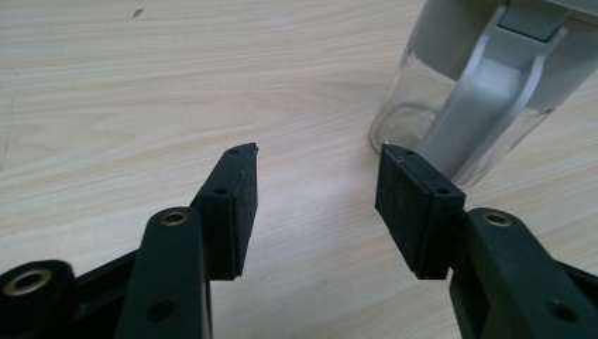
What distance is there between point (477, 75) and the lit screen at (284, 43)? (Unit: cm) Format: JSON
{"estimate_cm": null}
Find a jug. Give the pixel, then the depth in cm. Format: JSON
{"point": [487, 85], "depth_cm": 10.6}
